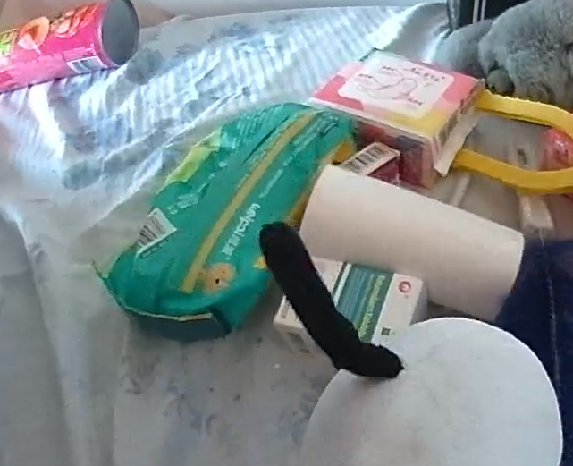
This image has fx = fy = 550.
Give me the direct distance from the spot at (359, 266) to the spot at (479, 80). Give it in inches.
approx. 6 inches
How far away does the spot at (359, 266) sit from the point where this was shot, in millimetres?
approx. 247 millimetres
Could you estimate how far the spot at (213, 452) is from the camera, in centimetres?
approx. 23 centimetres
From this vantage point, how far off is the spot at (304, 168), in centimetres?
approx. 28 centimetres
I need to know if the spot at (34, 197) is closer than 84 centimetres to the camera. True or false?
true
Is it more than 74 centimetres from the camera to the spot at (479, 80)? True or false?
false
